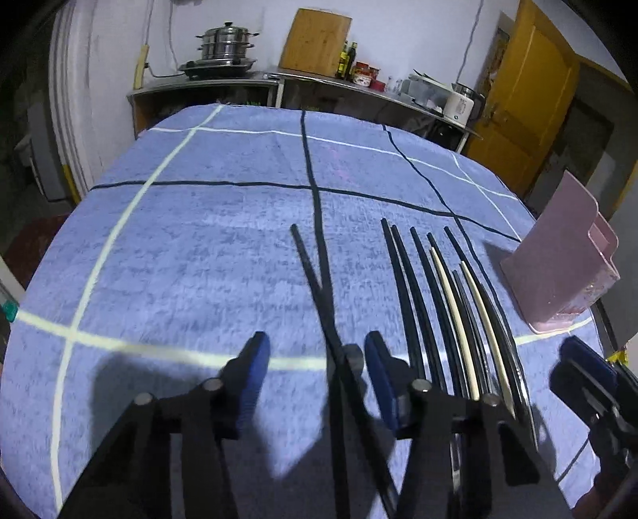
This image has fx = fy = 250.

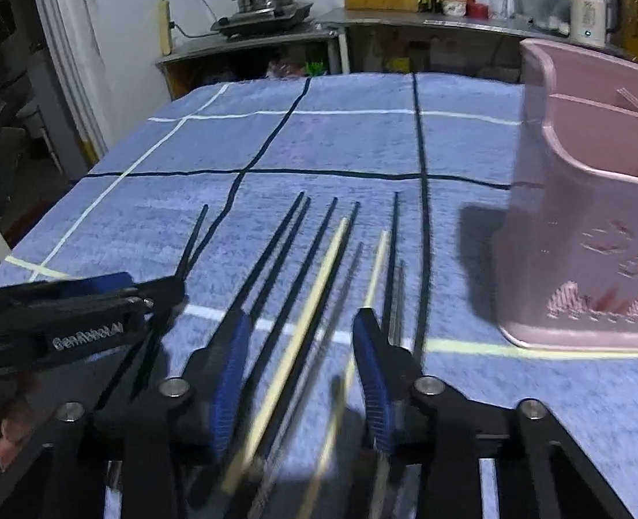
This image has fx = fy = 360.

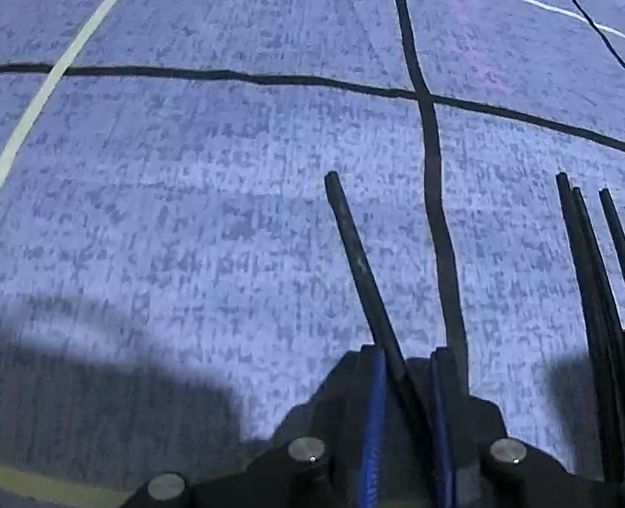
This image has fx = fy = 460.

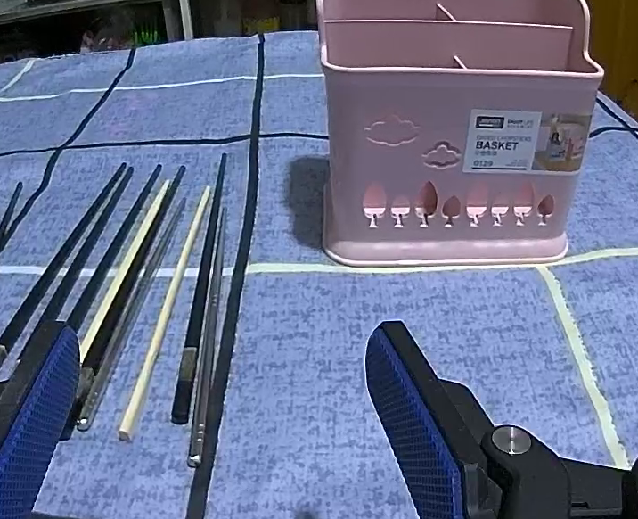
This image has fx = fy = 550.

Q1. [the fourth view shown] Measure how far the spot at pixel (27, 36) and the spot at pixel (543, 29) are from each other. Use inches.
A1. 59.9 inches

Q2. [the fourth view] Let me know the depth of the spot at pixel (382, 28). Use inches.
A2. 10.6 inches

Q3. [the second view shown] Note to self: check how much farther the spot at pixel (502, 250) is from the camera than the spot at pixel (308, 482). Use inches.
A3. 2.6 inches

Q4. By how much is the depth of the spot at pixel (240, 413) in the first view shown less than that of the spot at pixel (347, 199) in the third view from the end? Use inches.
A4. 8.4 inches

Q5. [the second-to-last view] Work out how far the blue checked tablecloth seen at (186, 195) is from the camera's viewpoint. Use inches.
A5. 5.7 inches

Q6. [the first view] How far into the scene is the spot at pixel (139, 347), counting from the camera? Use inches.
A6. 4.0 inches

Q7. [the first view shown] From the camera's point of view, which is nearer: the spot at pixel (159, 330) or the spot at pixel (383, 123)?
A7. The spot at pixel (159, 330)

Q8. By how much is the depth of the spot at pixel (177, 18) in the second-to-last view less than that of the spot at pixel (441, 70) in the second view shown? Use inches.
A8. 42.8 inches

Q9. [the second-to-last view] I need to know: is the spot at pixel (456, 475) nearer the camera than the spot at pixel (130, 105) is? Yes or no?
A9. Yes

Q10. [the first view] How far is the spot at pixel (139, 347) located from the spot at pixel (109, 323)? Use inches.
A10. 1.1 inches

